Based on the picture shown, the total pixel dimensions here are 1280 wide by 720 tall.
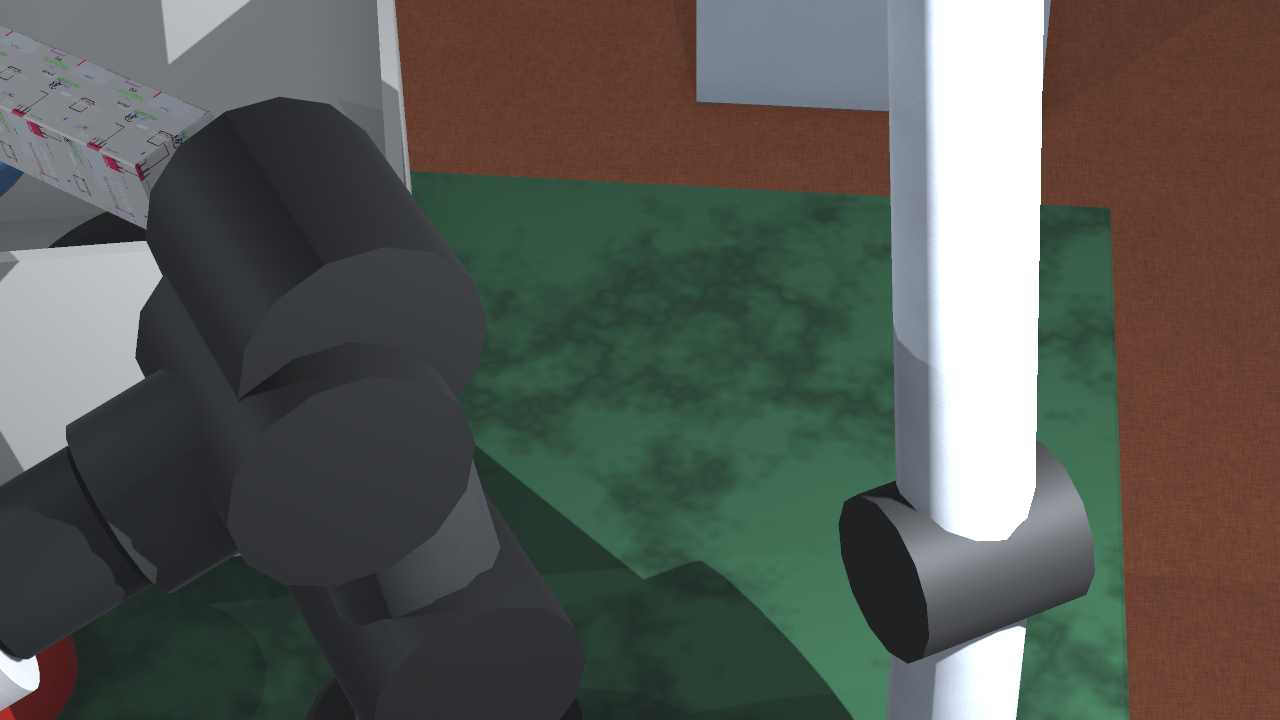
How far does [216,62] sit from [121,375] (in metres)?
0.256

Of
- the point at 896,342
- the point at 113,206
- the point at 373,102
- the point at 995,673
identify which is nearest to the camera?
the point at 896,342

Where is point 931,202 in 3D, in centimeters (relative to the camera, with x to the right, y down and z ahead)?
(8.9, -4.8, 82.5)

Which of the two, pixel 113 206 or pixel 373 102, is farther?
pixel 373 102

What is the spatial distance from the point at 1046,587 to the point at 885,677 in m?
0.213

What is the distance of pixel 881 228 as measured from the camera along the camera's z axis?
134.3 cm

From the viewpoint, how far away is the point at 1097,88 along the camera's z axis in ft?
9.372

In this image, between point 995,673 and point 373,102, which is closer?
point 995,673

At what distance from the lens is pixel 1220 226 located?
2.671m

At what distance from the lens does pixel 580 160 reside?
9.099 feet

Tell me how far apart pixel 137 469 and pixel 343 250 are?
0.330 feet

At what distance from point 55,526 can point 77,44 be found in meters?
0.486

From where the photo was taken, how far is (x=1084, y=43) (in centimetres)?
292.2

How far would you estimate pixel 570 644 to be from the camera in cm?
98.0

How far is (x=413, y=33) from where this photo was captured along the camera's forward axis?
2959 mm

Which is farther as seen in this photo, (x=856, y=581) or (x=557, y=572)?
(x=557, y=572)

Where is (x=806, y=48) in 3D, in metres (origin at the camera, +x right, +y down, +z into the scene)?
(0.172, -0.322, 2.785)

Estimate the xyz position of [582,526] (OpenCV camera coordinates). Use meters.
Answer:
(-0.025, 0.073, 1.183)

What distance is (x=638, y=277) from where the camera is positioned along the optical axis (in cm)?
131.6

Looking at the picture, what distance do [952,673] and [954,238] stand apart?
0.590 feet

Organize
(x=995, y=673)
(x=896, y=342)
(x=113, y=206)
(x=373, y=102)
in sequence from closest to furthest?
(x=896, y=342), (x=995, y=673), (x=113, y=206), (x=373, y=102)

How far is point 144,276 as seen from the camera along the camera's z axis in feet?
3.507

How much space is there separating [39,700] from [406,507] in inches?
11.25
